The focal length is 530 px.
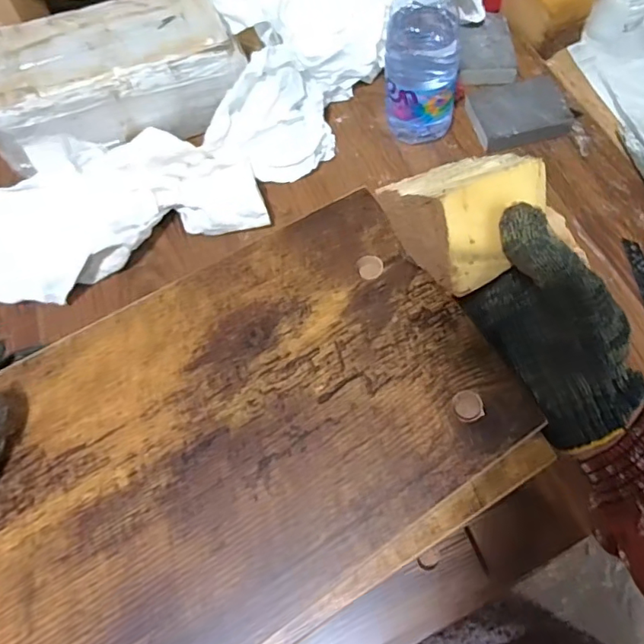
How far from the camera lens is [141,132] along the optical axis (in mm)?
528

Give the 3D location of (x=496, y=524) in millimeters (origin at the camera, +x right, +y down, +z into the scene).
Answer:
(131, 146, 399)

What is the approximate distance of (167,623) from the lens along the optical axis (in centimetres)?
25.9

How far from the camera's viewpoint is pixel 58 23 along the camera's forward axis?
509 mm

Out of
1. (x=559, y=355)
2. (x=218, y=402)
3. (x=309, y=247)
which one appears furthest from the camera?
(x=309, y=247)

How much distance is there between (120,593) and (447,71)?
0.438 meters

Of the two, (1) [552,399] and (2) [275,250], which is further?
(2) [275,250]

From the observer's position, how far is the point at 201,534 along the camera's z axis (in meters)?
0.269

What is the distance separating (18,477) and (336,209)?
208 mm

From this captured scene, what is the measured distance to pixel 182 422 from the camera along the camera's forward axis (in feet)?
0.951

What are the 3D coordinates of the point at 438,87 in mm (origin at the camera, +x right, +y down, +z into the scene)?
(110, -221, 459)

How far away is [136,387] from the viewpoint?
0.985 ft

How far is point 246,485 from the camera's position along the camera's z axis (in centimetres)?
27.4

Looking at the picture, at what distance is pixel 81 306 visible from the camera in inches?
19.88

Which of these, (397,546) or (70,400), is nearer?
(397,546)

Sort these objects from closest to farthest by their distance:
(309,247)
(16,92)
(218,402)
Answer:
(218,402)
(309,247)
(16,92)

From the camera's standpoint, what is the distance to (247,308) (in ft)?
1.015

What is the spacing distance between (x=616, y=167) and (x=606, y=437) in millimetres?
364

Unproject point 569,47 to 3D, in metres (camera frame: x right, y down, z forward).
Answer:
(0.303, -0.337, 0.564)

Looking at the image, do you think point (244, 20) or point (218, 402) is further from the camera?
point (244, 20)

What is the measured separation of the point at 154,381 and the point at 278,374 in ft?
0.209

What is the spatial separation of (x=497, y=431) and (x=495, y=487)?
28 millimetres

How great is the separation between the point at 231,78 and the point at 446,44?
0.217 metres
